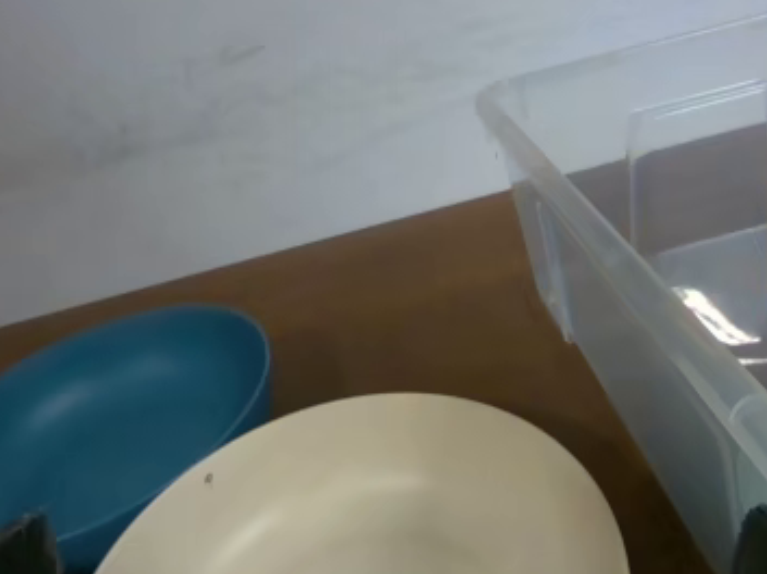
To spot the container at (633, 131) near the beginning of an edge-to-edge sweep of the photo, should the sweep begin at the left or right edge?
right
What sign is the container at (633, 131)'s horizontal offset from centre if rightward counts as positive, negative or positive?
positive
